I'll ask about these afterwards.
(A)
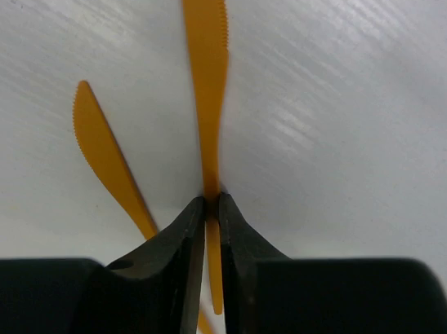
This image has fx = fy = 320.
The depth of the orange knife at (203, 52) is 11.0 cm.
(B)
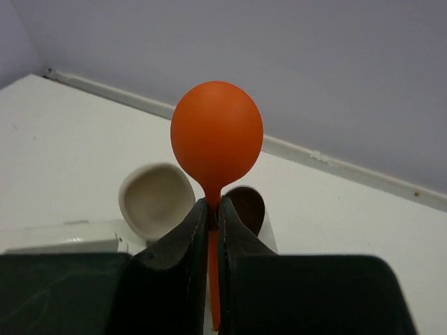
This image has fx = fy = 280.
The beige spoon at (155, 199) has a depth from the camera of 17.2 cm.
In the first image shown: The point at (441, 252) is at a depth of 18.2 cm.
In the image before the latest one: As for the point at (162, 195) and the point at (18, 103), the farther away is the point at (162, 195).
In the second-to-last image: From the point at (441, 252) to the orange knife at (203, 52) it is 17.3 cm.
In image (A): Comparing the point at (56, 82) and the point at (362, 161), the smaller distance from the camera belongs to the point at (56, 82).
